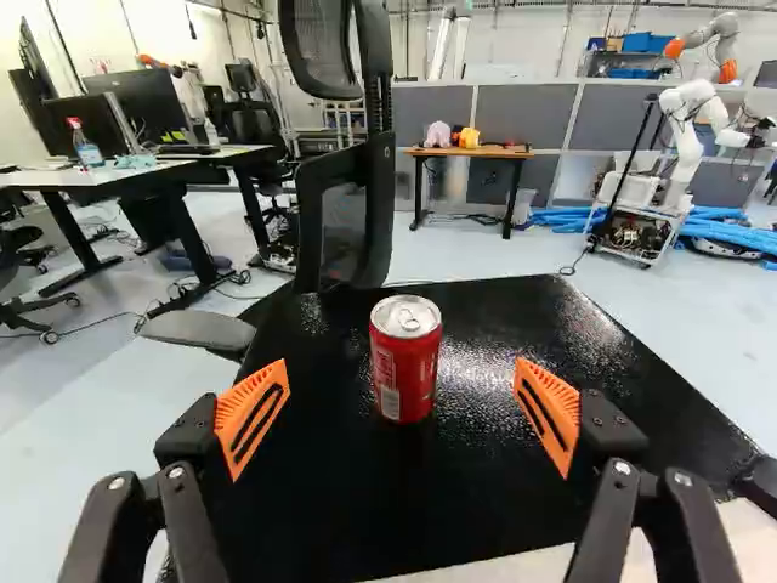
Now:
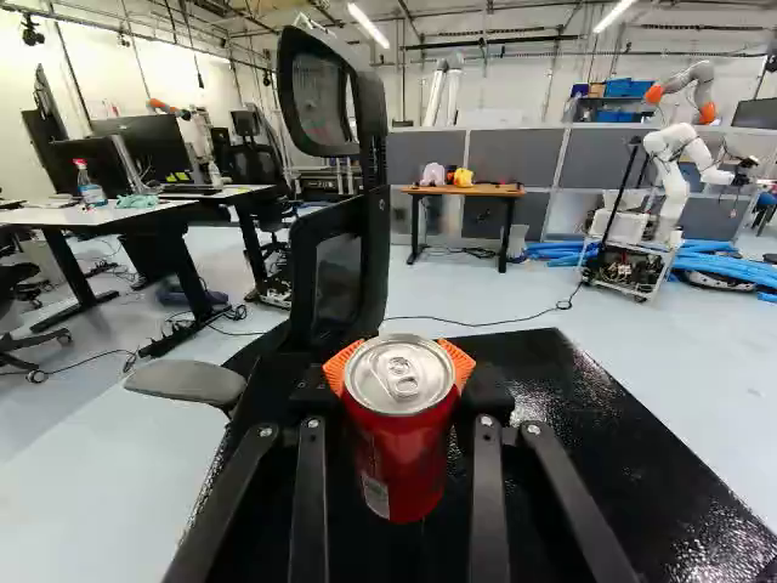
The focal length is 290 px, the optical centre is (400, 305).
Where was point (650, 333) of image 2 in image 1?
[651, 299]
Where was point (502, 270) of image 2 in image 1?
[506, 236]
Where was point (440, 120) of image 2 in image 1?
[446, 74]
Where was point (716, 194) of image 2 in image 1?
[730, 159]
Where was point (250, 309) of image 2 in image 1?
[254, 274]
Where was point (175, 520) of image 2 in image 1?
hidden
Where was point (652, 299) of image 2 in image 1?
[656, 265]
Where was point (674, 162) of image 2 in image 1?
[689, 121]
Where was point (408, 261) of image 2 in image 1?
[411, 227]
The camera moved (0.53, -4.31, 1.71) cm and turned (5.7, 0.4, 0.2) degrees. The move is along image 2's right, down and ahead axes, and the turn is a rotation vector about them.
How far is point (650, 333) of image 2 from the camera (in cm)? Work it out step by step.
Match in image 1: (651, 299)
Lens distortion: small
With the camera's turn undone = (651, 299) rotated by (-5.7, -0.4, -0.2) degrees = (648, 327)
Parallax in y = 327 - 333 = -6 px, too small to triangulate
Estimated depth ≈ 183.9 cm
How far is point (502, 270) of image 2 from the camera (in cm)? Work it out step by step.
Match in image 1: (506, 236)
Lens distortion: small
With the camera's turn undone = (506, 236) rotated by (-5.7, -0.4, -0.2) degrees = (502, 266)
Parallax in y = 266 - 270 = -4 px, too small to triangulate
Estimated depth ≈ 272.2 cm
